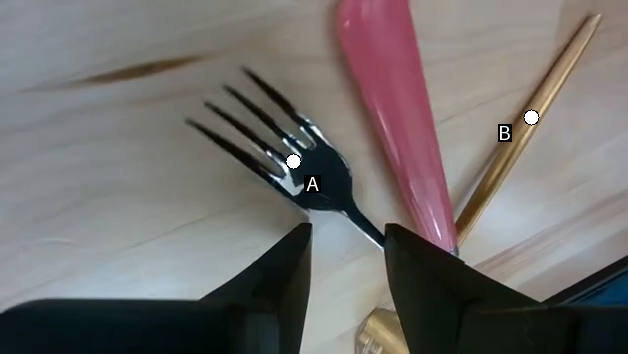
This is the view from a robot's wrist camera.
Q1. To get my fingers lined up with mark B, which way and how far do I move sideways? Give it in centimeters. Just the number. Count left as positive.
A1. -6.2

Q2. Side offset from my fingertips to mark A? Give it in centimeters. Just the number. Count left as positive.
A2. 1.7

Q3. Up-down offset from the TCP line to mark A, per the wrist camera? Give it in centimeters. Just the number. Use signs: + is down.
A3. -3.0

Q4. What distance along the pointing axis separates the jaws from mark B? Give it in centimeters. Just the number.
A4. 1.1

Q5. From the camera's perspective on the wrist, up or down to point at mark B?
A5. up

